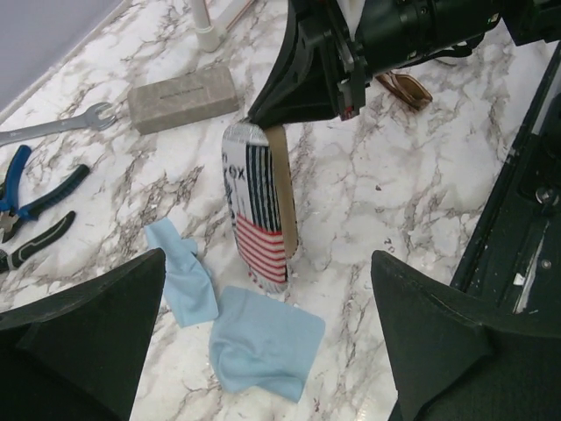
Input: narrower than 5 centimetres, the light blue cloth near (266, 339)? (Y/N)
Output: N
